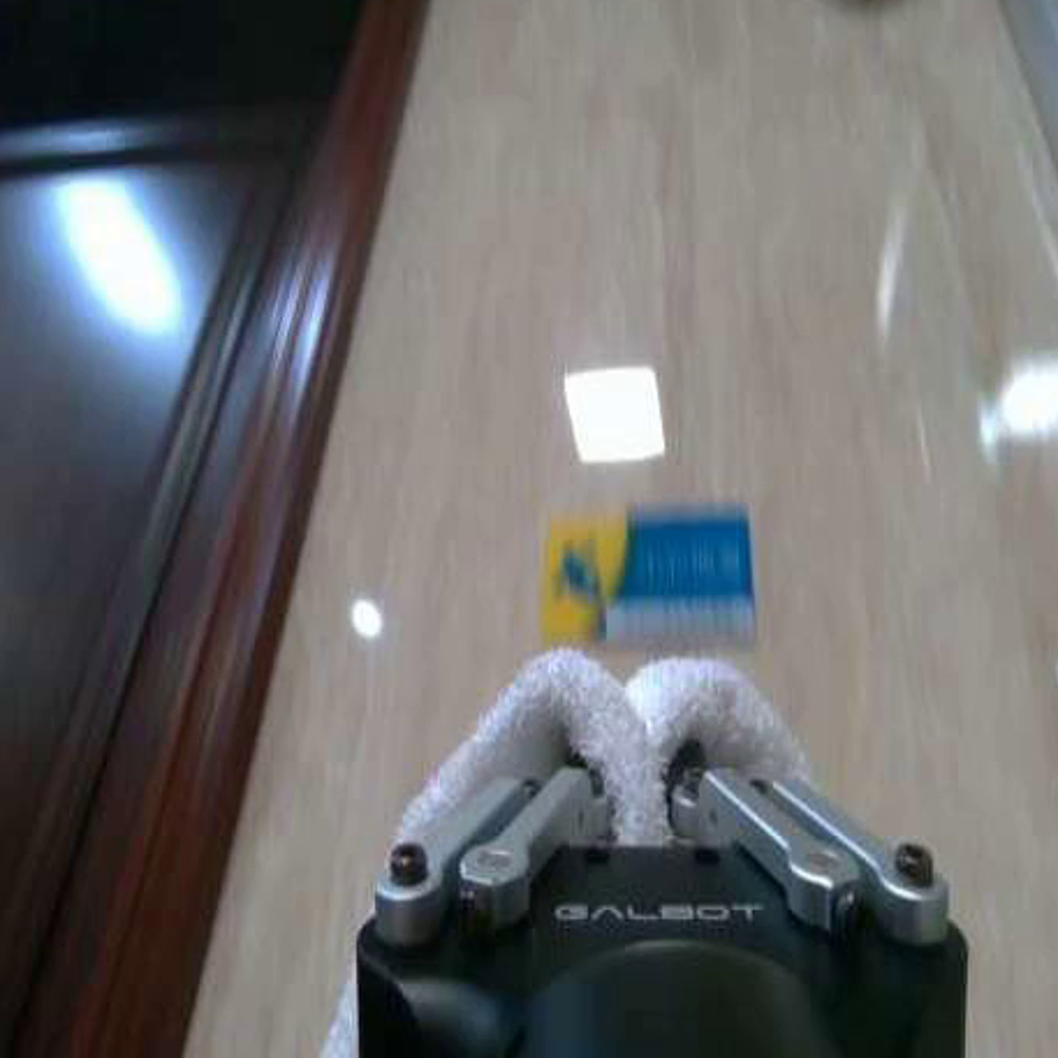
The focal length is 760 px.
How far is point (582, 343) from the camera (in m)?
0.441
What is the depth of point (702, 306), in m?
0.438
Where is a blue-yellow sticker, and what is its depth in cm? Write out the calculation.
Pixel: (642, 577)
Edges: (544, 580), (750, 576)
Size in pixels = √((750 − 544)² + (580 − 576)²) = 206 px
Physical size ≈ 10.1 cm
Depth = focal length × physical size ÷ size in pixels = 760 × 10.1 ÷ 206 = 37.3 cm
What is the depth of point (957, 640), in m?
0.329
